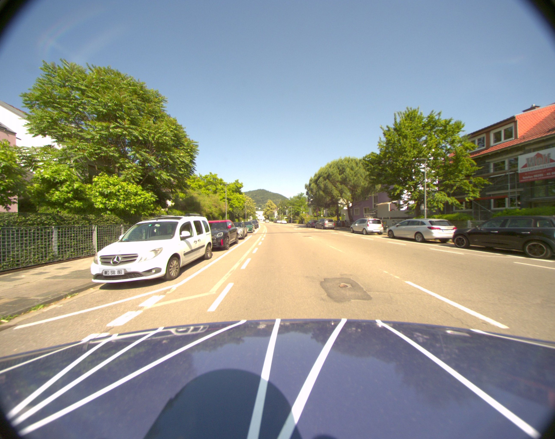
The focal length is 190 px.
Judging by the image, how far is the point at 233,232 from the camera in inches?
461

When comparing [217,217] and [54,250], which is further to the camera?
[217,217]

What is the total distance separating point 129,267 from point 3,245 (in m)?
4.69

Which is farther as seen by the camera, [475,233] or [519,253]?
[475,233]

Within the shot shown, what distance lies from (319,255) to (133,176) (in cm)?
1164

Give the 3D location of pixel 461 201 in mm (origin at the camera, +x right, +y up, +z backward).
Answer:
(17643, 1960, -18807)

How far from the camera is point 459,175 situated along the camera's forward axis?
16.1m

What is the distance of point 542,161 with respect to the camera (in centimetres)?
1351

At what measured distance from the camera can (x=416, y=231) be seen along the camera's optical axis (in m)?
12.2

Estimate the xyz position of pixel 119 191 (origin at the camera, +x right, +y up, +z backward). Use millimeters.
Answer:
(-7743, 1479, -9468)

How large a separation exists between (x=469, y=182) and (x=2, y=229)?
1019 inches

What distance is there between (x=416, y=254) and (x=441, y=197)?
10.5m

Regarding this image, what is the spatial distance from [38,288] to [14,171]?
3.71m

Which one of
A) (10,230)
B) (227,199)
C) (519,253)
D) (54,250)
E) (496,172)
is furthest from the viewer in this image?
(227,199)

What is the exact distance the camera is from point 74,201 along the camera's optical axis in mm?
7903

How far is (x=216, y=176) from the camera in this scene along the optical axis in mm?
31537

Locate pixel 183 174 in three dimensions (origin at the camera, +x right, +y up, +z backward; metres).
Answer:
(-6.68, 3.31, -13.64)

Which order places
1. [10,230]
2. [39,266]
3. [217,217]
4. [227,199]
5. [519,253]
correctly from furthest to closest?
[227,199] → [217,217] → [519,253] → [39,266] → [10,230]

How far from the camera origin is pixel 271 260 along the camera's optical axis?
7.98 m

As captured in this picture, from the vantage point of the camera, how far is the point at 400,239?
14405 millimetres

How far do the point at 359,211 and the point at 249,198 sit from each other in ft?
128

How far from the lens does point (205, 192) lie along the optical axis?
2835 cm
